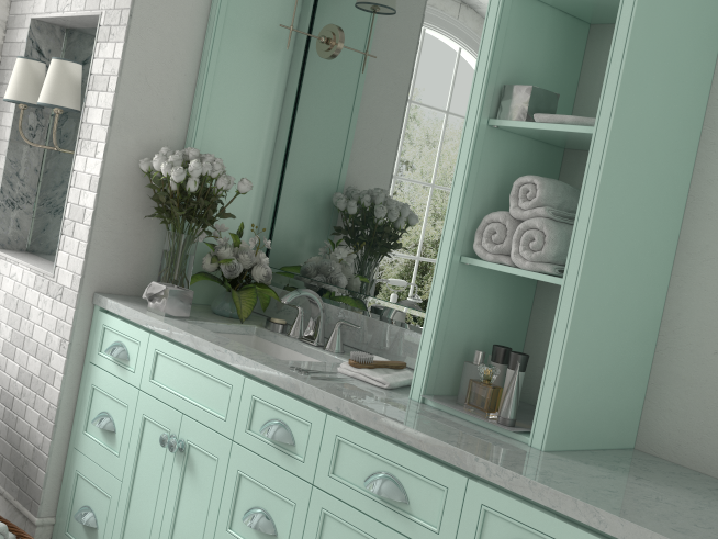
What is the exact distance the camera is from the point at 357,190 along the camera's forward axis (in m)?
3.86

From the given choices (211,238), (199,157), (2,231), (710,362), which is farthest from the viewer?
(2,231)

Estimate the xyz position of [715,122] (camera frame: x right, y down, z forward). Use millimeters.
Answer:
(1008, -418, 2821)

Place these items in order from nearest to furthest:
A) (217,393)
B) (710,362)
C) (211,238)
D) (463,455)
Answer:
(463,455), (710,362), (217,393), (211,238)

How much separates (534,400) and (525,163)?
759mm

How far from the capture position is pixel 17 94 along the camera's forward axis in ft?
13.8

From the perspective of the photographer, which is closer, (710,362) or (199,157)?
(710,362)

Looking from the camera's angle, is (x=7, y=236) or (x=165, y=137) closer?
(x=165, y=137)

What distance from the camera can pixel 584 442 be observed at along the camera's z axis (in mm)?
2726

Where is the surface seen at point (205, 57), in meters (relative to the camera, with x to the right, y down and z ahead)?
(-0.63, -0.87, 3.95)

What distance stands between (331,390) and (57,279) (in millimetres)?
1622

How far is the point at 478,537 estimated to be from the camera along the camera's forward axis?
238 cm

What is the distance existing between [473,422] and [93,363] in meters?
1.72

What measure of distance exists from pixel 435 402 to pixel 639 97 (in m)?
1.03

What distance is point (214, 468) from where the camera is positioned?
317cm

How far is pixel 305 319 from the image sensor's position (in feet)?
13.1

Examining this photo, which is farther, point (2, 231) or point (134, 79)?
point (2, 231)

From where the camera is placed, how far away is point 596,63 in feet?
10.2

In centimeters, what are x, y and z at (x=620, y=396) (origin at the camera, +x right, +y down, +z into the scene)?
(74, 36, 281)

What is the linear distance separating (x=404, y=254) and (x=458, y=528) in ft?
4.59

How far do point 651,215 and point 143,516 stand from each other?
2006 mm

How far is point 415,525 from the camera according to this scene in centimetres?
252

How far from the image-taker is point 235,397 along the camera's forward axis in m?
3.12
